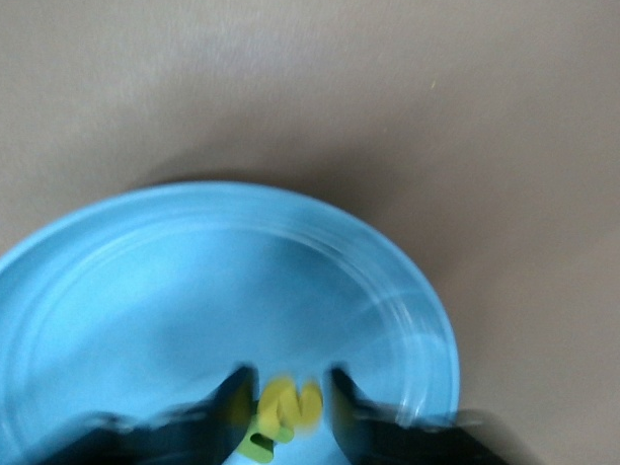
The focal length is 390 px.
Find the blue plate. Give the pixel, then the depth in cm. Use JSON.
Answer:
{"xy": [139, 281], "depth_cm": 15.1}

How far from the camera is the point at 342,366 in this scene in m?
0.175

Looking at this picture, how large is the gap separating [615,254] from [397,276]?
0.395 feet

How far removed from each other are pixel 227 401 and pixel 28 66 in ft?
0.422

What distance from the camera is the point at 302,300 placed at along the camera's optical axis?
0.537 feet

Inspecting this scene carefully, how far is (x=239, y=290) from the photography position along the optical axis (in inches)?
6.26

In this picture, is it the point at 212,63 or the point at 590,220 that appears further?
the point at 590,220

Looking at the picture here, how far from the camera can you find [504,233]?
17.6 centimetres

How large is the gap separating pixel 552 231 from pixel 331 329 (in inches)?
4.41

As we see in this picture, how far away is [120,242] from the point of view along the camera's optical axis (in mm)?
141

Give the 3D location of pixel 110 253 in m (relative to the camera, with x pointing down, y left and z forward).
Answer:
(0.008, 0.072, 0.143)

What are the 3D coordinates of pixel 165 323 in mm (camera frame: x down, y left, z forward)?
(37, 58, 158)

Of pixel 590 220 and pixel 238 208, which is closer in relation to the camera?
pixel 238 208

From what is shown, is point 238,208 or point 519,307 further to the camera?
point 519,307

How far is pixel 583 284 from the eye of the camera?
19.1cm

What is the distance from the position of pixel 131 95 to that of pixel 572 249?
0.202 metres

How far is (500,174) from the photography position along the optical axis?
167 millimetres

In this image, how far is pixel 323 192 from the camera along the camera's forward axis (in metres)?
0.158
